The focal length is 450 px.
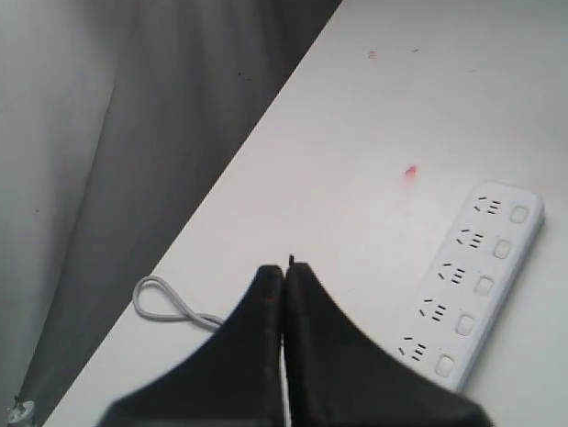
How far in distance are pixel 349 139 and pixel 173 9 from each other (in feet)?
1.642

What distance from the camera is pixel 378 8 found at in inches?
31.59

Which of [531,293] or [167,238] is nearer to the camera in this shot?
[531,293]

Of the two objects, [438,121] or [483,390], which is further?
[438,121]

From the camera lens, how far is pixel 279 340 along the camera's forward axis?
9.3 centimetres

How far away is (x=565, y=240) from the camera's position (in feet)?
1.528

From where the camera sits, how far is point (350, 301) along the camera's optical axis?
524 mm

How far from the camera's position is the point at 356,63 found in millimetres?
749

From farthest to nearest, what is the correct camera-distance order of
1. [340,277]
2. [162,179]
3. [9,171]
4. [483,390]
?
[162,179], [9,171], [340,277], [483,390]

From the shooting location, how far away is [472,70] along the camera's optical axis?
2.088 feet

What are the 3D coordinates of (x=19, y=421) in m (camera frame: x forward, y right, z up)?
(0.628, -0.359, -0.281)

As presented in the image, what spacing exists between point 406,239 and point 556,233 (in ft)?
0.496

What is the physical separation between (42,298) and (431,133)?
719mm

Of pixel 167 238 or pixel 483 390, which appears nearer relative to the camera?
pixel 483 390

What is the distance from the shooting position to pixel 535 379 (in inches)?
16.22

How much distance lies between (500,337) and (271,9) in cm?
88.3

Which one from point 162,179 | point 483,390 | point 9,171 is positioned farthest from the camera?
point 162,179

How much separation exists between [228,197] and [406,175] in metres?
0.275

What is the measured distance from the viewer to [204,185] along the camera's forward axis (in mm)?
1067

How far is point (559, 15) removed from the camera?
24.41 inches

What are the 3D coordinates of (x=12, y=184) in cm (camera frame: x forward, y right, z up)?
(74.6, -44.7, 4.9)

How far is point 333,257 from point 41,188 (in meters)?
0.537

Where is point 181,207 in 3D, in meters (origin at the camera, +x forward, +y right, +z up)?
(1.028, -0.234, 0.015)
